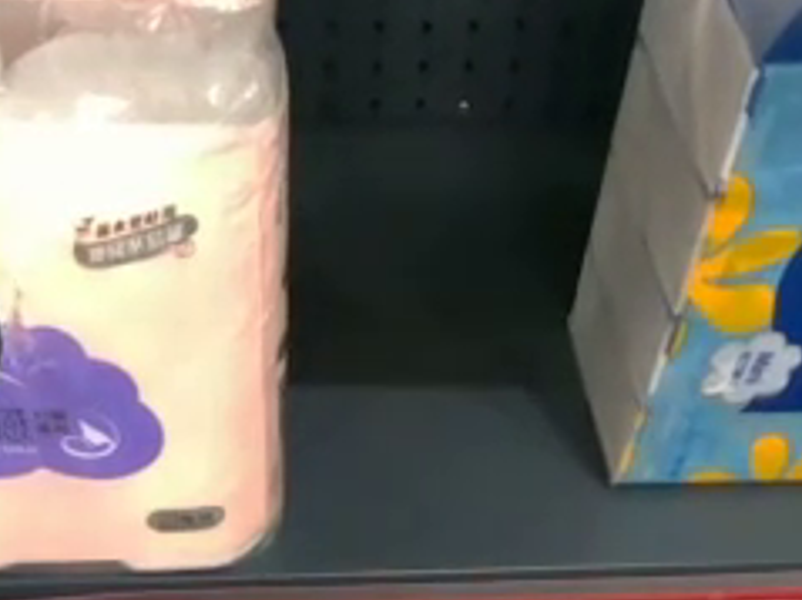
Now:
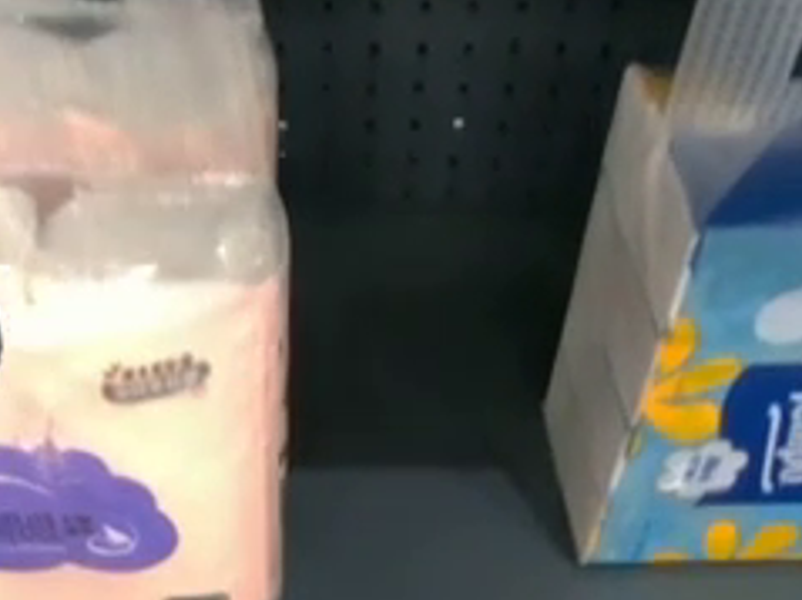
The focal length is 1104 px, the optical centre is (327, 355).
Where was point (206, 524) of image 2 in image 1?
[195, 420]
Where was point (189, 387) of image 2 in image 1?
[173, 246]
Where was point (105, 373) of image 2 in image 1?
[77, 229]
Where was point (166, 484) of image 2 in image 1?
[148, 369]
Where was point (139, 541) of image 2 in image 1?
[120, 441]
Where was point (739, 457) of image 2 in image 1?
[794, 353]
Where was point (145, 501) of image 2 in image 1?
[126, 390]
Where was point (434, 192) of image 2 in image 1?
[447, 103]
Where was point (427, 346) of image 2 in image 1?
[441, 260]
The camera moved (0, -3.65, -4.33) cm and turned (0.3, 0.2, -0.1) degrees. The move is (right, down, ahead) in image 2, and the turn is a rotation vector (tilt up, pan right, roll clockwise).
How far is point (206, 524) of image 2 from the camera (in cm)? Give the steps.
In image 1: (195, 420)
Lens distortion: small
Without the rotation = (195, 420) rotated by (-0.3, -0.2, 0.1) degrees = (191, 426)
Shift in y = 426 - 524 = -98 px
Pixels from centre = 426 - 355 = 71 px
Depth = (focal length · move down - pixels from centre · move ahead) / shift = (1104 · (-3.65) - 71 · (-4.33)) / (-98) = (-4029.6 - (-307.43)) / (-98) = -3722.17 / (-98) = 38.0 cm
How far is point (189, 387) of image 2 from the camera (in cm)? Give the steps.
In image 1: (173, 246)
Lens distortion: small
Without the rotation = (173, 246) rotated by (-0.3, -0.2, 0.1) degrees = (169, 252)
Shift in y = 252 - 387 = -135 px
Pixels from centre = 252 - 355 = -103 px
Depth = (focal length · move down - pixels from centre · move ahead) / shift = (1104 · (-3.65) - (-103) · (-4.33)) / (-135) = (-4029.6 - 445.99) / (-135) = -4475.59 / (-135) = 33.2 cm
